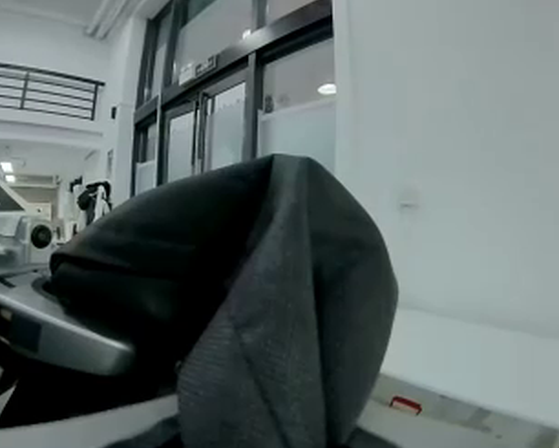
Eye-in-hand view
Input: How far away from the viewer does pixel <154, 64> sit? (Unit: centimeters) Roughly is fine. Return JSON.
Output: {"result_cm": 349}
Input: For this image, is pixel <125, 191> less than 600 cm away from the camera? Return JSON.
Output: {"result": true}
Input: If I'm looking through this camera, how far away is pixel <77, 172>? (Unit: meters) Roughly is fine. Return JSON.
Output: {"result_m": 5.06}
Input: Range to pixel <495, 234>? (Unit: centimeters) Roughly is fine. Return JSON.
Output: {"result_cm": 96}
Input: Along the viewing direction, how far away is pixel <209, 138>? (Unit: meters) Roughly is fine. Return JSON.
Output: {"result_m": 2.58}
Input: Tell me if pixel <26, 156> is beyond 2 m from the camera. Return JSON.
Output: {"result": true}
